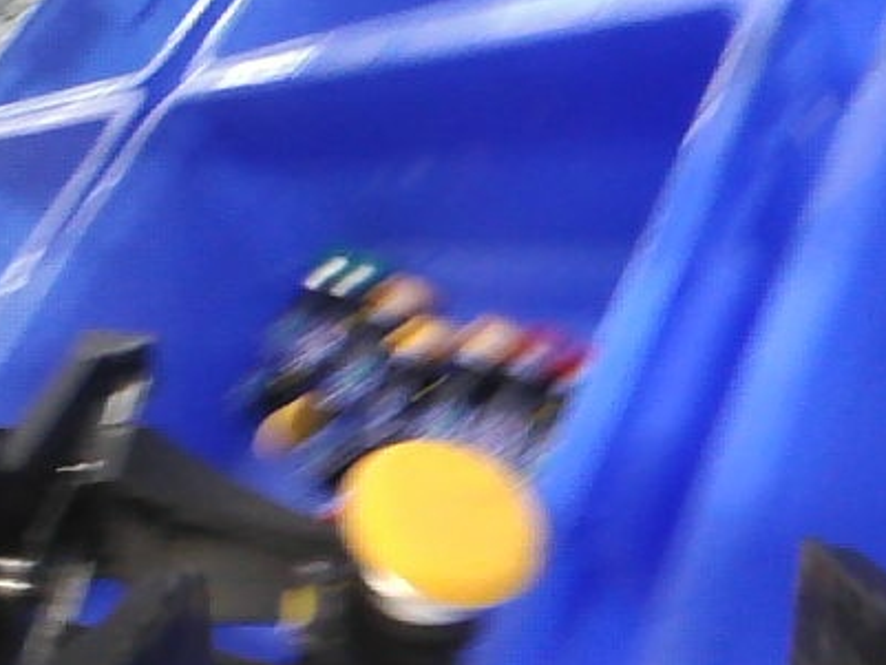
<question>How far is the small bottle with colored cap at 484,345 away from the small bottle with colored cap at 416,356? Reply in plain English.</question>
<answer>About 4.9 cm, straight-line.</answer>
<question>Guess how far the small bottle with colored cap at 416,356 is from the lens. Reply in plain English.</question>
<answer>I'd estimate 57.1 cm.</answer>
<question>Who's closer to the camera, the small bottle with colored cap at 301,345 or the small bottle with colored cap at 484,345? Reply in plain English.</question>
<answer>That's the small bottle with colored cap at 484,345.</answer>
